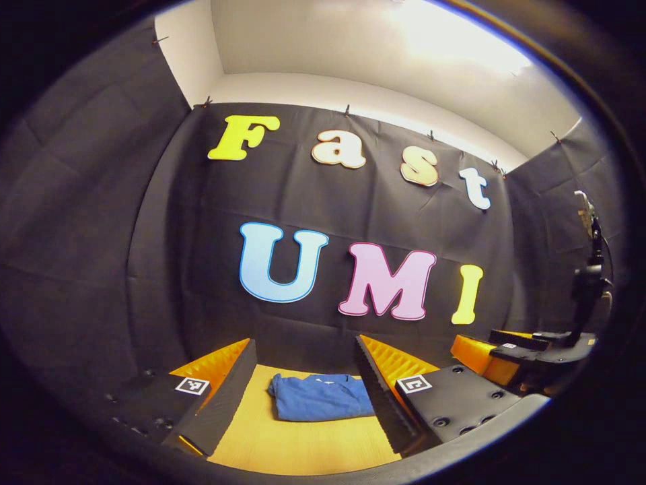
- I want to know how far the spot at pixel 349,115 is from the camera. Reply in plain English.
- Estimated at 83.7 cm.
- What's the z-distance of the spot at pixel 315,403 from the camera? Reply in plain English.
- About 46.6 cm from the camera.
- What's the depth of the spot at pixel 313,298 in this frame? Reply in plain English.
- About 74.6 cm.
